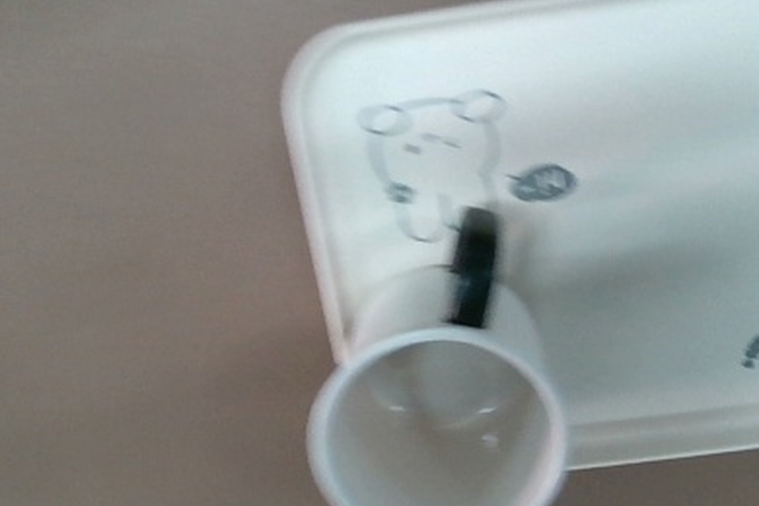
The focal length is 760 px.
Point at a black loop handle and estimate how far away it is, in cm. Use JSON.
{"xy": [479, 228], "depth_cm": 32.5}
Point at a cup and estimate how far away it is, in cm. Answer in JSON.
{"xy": [434, 425], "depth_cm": 36.9}
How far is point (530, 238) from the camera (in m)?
0.343
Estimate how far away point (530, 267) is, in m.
0.348
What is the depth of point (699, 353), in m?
0.359
